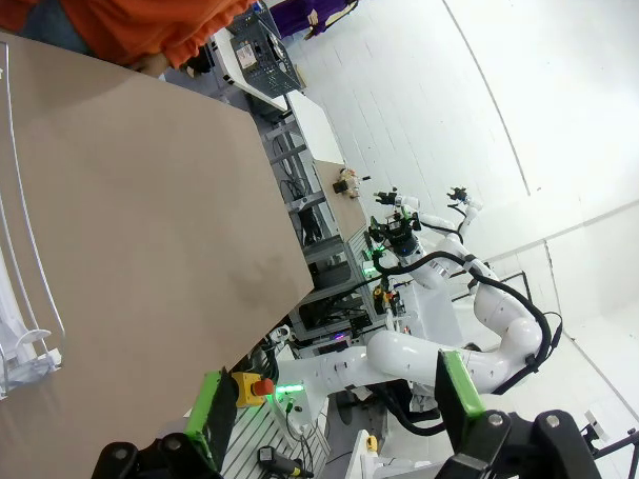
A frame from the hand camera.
Can you estimate how far the spot at (623,394) is from the spot at (41,79) (m)?
Answer:
3.8 m
Need to know how much deeper the spot at (497,100) is than the spot at (41,79). [m]
Answer:
3.3 m
I'd like the distance from the camera to the spot at (353,238). [m]
Answer:
2.9 m
Please tell me whether the spot at (463,25) or the spot at (623,394) is farther from the camera.
Answer:
the spot at (463,25)
Quick one: depth of the spot at (318,410) (m)?
Answer:
1.0 m
the depth at the spot at (156,294) (m)?
Answer:
0.5 m
